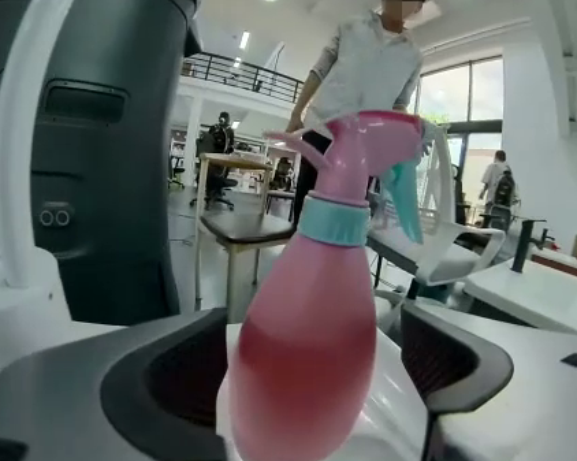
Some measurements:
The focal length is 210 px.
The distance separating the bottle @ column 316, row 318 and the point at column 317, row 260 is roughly 2.6 cm.
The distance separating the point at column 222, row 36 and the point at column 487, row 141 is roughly 729.7 cm.
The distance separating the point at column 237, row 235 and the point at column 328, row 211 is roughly 64.8 cm.
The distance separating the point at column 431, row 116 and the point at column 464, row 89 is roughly 113.6 cm.
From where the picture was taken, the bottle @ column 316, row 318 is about 9.0 cm away.
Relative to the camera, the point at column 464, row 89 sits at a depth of 333.6 cm.
